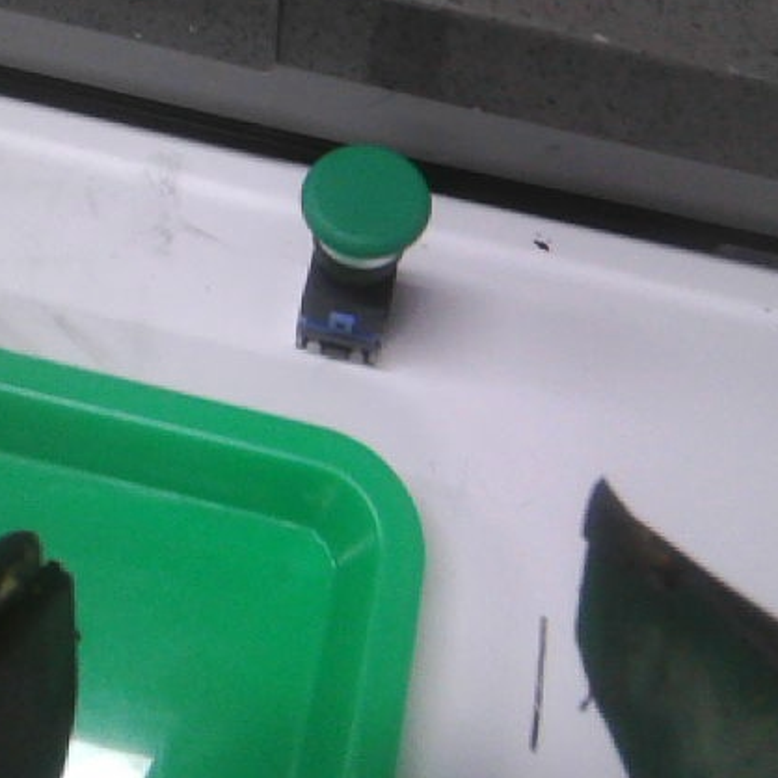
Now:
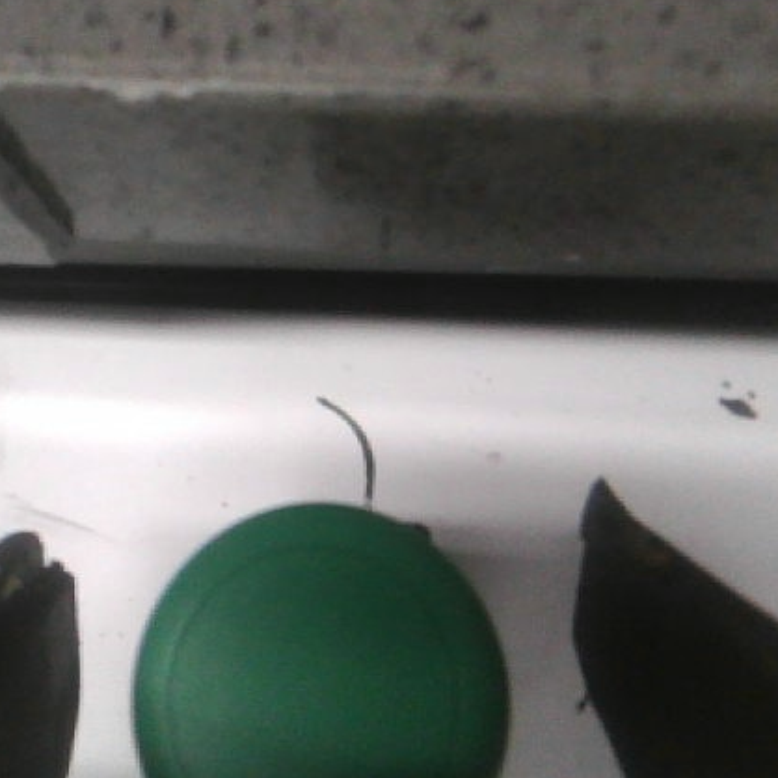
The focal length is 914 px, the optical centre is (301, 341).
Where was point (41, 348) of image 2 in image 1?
[204, 158]
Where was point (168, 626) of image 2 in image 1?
[319, 164]
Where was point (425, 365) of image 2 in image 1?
hidden
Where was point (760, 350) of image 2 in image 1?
[558, 226]
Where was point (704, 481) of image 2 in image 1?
[522, 272]
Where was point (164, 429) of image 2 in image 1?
[263, 204]
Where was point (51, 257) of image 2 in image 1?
[268, 67]
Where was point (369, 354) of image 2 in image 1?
hidden
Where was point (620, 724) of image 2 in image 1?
on the gripper
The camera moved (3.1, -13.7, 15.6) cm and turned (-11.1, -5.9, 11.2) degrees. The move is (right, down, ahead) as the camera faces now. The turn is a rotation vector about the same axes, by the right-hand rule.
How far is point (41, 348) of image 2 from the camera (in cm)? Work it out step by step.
Same point in image 1: (204, 158)
Lens distortion: small
With the camera's turn undone = (204, 158) rotated by (11.1, 5.9, -11.2) degrees = (242, -18)
Parallax in y = -18 - 348 = -366 px
Pixels from centre = -18 - 341 = -359 px
Depth = (focal length × move down - pixels from centre × move ahead) / parallax = (914 × (-13.7) - (-359) × 15.6) / (-366) = (-12521.8 - (-5600.4)) / (-366) = -6921.4 / (-366) = 18.9 cm
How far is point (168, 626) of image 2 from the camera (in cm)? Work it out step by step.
Same point in image 1: (319, 164)
Lens distortion: small
With the camera's turn undone = (319, 164) rotated by (11.1, 5.9, -11.2) degrees = (362, -40)
Parallax in y = -40 - 626 = -666 px
Pixels from centre = -40 - 341 = -381 px
Depth = (focal length × move down - pixels from centre × move ahead) / parallax = (914 × (-13.7) - (-381) × 15.6) / (-666) = (-12521.8 - (-5943.6)) / (-666) = -6578.2 / (-666) = 9.9 cm
